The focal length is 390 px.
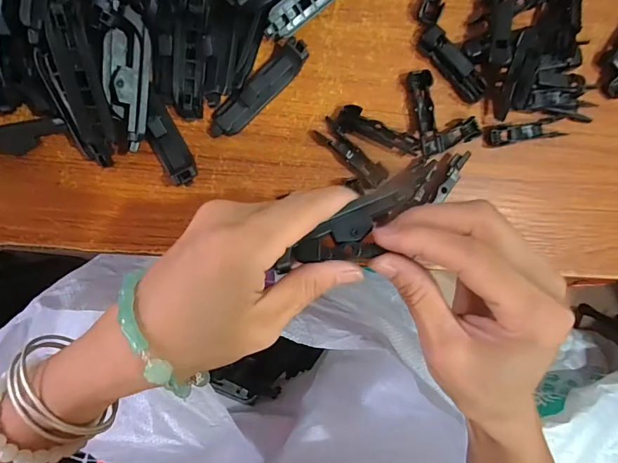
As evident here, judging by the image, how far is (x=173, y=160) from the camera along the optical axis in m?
0.238

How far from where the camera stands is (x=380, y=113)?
0.262 metres

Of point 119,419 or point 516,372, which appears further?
point 119,419

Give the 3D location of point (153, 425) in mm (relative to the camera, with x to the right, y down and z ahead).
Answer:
(-140, 174, 351)

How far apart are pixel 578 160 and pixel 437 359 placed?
20.0 centimetres

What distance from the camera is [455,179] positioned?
0.838ft

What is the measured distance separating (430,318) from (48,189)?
23.3 cm

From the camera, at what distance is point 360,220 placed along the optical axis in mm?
186

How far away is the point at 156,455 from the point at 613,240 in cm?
39.4

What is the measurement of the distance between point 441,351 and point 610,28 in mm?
272

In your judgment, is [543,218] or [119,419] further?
[119,419]

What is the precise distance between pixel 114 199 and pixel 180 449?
23.1 cm

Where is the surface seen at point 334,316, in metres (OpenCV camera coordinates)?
(0.022, 0.072, 0.332)

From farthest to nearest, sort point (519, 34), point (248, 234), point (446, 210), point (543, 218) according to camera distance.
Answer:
point (543, 218), point (519, 34), point (446, 210), point (248, 234)

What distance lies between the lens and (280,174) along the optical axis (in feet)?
0.837

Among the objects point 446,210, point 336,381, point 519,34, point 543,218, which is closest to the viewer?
point 446,210

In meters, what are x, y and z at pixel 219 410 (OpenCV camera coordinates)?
(-0.092, 0.185, 0.403)

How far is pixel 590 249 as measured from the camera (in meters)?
0.279

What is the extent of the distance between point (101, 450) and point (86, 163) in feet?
0.790

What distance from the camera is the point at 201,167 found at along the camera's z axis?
25.0 centimetres

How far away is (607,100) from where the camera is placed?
276 mm

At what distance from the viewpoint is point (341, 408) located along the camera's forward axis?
43.4 cm

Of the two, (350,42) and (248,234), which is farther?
(350,42)
